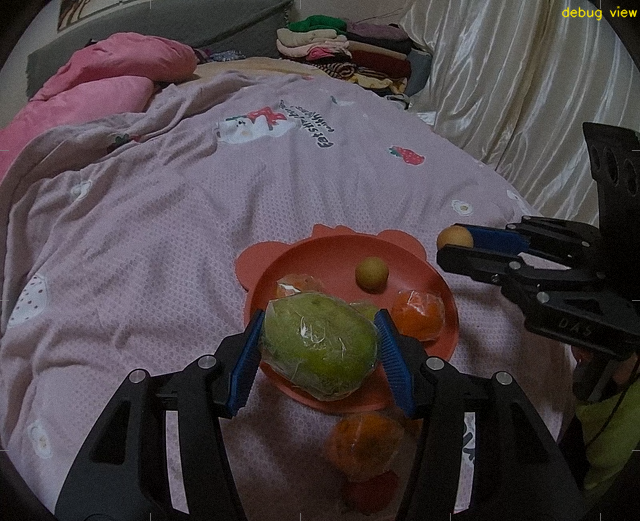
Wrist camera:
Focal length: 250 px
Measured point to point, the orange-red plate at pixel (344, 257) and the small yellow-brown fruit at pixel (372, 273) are three centimetres apart.
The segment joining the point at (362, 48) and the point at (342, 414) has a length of one hundred eighty-four centimetres.
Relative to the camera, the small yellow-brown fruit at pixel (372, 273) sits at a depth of nineteen centimetres.
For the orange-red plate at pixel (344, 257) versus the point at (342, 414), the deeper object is the orange-red plate at pixel (344, 257).
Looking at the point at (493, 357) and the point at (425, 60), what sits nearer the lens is the point at (493, 357).
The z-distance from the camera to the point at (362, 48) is one hundred nineteen centimetres.
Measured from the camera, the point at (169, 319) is thirteen centimetres away.
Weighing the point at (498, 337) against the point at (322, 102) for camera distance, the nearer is the point at (498, 337).
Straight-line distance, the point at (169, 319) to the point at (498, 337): twenty-six centimetres.
